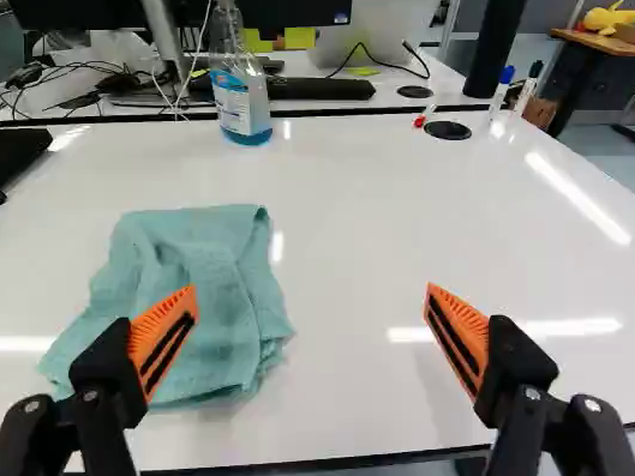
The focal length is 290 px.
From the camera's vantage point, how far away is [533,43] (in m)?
2.55

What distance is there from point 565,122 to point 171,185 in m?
3.05

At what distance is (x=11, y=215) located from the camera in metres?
0.36

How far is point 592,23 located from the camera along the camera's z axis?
2.38 meters

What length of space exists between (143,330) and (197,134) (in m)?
0.50

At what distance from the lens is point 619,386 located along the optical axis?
9.06 inches

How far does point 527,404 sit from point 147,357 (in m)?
0.15

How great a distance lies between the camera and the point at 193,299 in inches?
6.95

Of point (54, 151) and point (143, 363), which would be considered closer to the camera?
point (143, 363)

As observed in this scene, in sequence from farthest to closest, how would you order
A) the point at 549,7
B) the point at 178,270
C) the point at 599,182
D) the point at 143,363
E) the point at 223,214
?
the point at 549,7 → the point at 599,182 → the point at 223,214 → the point at 178,270 → the point at 143,363

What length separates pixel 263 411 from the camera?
208mm

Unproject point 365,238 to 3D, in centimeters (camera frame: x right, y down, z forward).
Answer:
(5.7, -0.1, 34.5)

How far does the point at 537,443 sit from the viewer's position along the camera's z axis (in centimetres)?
9.3

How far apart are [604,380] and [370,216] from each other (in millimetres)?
258

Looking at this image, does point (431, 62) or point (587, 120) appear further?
point (587, 120)

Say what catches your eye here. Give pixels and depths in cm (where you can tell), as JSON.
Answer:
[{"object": "towel", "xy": [202, 290]}, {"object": "spray bottle", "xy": [237, 64], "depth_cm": 44.2}]

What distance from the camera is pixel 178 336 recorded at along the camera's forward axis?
156mm

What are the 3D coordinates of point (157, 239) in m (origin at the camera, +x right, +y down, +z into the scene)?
(-0.160, 0.001, 0.281)
